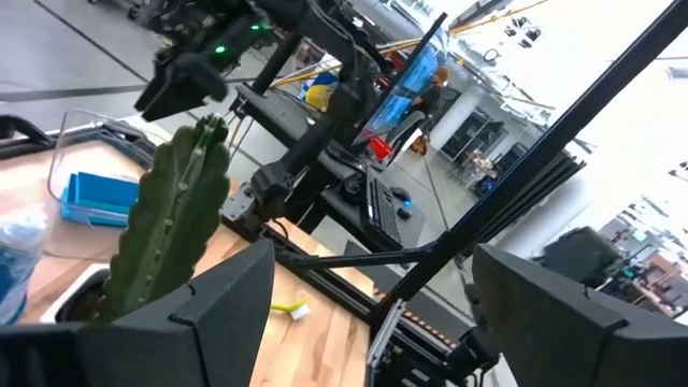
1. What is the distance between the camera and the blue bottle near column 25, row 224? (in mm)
325 mm
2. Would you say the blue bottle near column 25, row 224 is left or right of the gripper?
Left
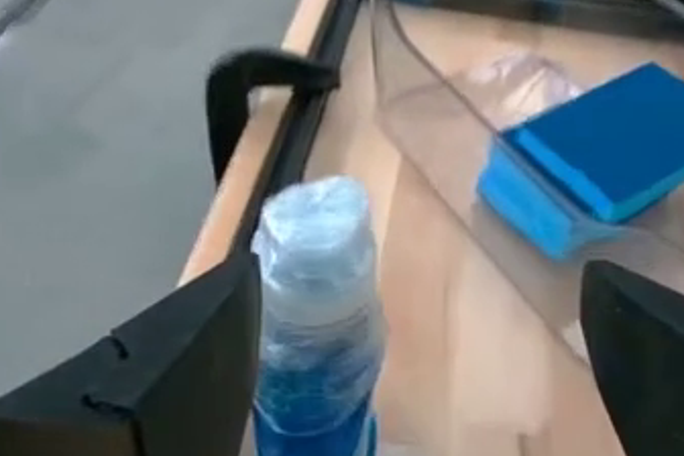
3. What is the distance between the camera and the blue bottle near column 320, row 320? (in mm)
157 mm
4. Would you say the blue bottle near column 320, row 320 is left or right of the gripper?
Left
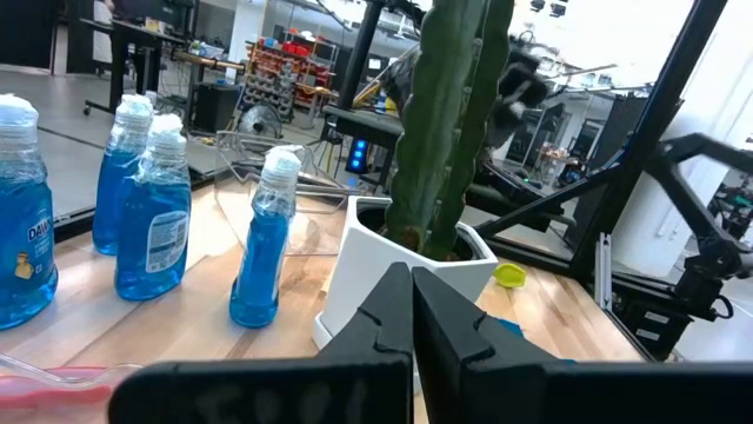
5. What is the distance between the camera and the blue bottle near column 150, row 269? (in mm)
352 mm
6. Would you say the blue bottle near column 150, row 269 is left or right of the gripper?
Left
